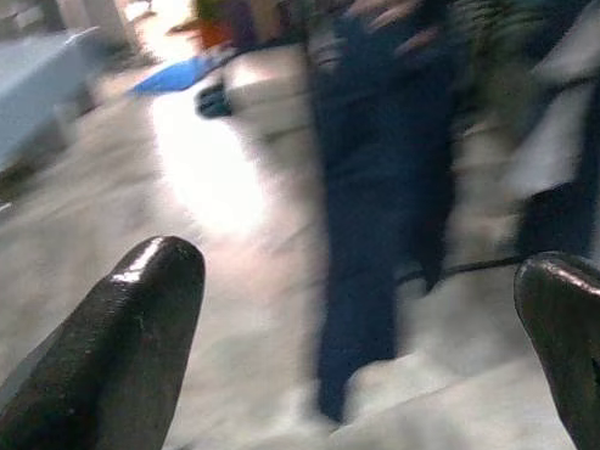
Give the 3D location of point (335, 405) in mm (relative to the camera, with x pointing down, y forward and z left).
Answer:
(255, 684, -50)

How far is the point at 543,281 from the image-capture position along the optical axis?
89 mm

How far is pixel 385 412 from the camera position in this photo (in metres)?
0.908

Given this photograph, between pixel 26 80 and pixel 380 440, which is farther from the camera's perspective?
pixel 380 440

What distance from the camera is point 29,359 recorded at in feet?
0.213

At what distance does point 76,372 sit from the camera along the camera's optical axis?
61 millimetres

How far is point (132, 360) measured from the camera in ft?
0.221

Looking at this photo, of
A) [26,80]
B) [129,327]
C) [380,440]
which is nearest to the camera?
[129,327]

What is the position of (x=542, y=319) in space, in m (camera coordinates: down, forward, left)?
(0.018, 0.090, -0.046)

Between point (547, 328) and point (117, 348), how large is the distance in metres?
0.073

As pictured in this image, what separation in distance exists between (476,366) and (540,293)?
94.7 centimetres

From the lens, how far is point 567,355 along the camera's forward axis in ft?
0.262

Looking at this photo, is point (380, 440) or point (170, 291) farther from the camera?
point (380, 440)

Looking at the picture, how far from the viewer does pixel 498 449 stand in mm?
809

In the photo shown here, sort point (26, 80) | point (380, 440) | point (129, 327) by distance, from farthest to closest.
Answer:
1. point (380, 440)
2. point (26, 80)
3. point (129, 327)

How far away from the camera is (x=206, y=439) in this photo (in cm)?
94.0

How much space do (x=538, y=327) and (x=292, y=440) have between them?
900 mm

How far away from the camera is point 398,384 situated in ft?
3.119

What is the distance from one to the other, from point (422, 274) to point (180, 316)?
0.742 metres

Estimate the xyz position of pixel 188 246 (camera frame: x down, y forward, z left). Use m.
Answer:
(0.004, 0.098, 0.022)

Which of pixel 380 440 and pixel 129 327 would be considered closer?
pixel 129 327

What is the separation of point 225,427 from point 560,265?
0.970 m
